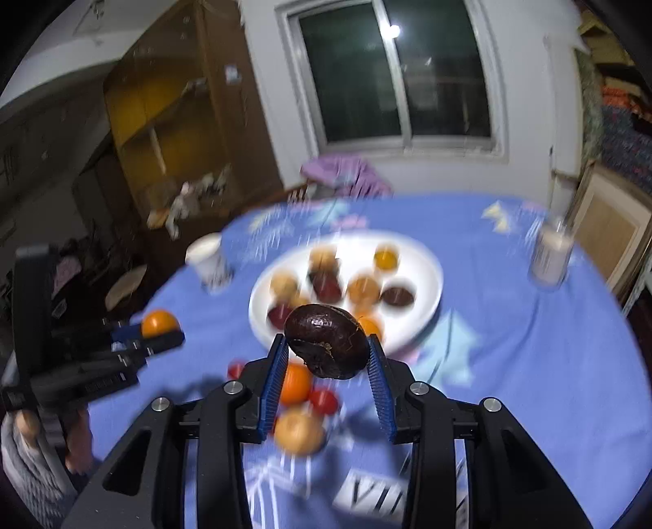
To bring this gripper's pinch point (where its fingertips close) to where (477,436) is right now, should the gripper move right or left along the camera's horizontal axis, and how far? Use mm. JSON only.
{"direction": "right", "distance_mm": 48}

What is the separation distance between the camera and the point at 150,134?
1286 millimetres

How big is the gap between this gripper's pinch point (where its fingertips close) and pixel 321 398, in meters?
0.111

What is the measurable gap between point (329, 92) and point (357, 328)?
1619mm

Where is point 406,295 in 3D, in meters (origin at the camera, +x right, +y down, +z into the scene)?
(0.095, 0.022, 0.294)

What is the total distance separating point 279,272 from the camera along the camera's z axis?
0.370 m

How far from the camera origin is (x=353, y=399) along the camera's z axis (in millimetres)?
227

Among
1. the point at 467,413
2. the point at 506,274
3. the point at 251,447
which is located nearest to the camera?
the point at 467,413

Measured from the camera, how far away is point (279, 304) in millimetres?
300

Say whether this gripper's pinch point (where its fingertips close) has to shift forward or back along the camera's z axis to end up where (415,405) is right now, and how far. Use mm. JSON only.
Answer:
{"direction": "back", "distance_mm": 57}

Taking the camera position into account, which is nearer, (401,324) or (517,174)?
(401,324)

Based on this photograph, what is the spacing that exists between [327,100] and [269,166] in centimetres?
56.3

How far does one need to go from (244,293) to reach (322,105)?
1422 mm

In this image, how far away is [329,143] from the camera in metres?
1.447

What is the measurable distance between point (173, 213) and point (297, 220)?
3.691 feet

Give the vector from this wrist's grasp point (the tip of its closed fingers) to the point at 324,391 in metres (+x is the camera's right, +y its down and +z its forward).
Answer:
(-0.004, 0.069, 0.087)

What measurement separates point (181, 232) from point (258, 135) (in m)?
0.725

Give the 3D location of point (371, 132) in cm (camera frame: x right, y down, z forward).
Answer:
(26.3, -88.1, 131.7)

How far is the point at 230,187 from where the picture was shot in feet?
4.261

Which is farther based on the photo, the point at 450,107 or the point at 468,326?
the point at 450,107

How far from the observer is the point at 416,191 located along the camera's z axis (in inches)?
52.14

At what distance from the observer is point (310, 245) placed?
42.6 centimetres

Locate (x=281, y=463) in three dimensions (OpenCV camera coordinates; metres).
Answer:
(-0.043, 0.171, 0.182)

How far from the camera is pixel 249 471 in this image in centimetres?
17.5

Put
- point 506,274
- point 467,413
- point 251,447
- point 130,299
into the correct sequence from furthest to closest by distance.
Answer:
point 130,299, point 506,274, point 251,447, point 467,413

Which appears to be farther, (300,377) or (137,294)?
(137,294)

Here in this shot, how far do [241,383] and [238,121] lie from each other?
1392mm
